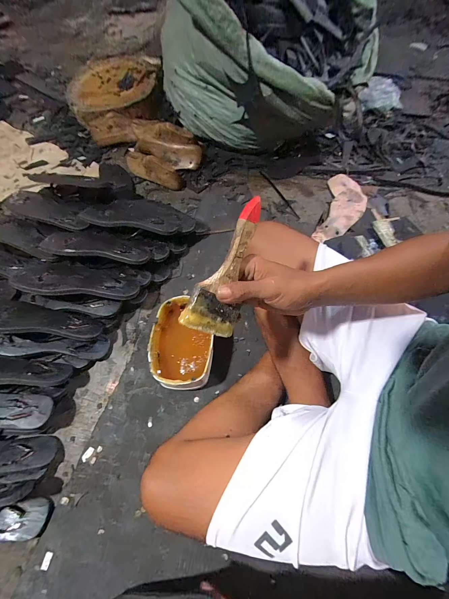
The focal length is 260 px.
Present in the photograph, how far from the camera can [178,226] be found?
2.308 ft

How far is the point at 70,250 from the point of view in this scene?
1.949 ft

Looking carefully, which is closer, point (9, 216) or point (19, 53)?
point (9, 216)

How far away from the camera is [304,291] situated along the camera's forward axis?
0.308 m

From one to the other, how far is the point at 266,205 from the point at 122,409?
68.3 centimetres

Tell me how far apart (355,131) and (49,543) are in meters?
1.471

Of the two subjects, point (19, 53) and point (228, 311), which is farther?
point (19, 53)

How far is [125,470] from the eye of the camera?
52.3 cm

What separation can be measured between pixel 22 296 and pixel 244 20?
0.860 m

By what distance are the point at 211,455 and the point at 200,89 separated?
2.979ft

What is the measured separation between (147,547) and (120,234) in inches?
25.35

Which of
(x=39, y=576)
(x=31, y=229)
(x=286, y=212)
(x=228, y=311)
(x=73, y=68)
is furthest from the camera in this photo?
(x=73, y=68)

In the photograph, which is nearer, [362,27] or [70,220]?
[70,220]

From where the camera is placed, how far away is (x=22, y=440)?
0.524 metres

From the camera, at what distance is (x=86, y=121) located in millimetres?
881

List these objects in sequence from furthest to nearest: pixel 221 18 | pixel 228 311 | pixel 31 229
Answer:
pixel 31 229 > pixel 221 18 > pixel 228 311

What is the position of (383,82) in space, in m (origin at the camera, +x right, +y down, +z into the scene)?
(0.721, -0.983, 1.180)

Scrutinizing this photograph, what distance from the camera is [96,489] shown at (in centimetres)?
51.0

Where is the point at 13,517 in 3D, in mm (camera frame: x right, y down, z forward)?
(-390, 402, 482)

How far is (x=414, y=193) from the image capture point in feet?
2.743

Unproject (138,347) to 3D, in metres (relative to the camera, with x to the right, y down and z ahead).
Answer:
(-0.211, 0.117, 0.638)

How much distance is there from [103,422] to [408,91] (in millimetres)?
1777

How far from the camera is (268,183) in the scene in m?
0.858
